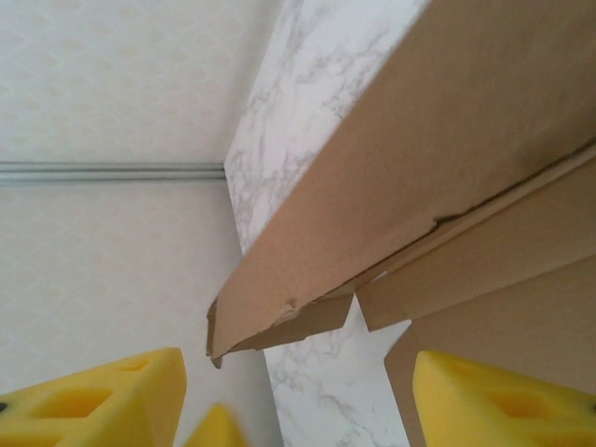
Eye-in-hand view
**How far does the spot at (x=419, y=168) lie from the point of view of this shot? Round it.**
8 centimetres

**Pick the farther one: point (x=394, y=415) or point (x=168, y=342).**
point (x=168, y=342)

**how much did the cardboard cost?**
can't tell from the photo

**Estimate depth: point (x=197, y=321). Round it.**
71 centimetres

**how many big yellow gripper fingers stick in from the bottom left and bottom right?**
two

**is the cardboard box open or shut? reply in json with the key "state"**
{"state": "open"}

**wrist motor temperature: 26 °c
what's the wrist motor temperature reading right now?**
26 °c

